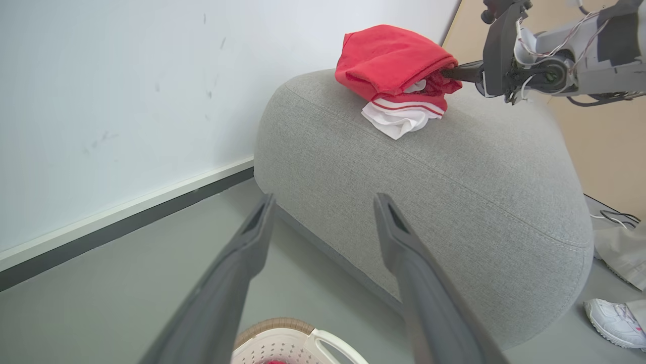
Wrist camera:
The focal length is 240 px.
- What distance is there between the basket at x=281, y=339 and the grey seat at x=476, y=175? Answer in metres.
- Roughly 0.327 m.
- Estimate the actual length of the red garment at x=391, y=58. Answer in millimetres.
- Roughly 191 mm.
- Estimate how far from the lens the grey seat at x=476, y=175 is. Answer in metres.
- Roughly 0.309 m.
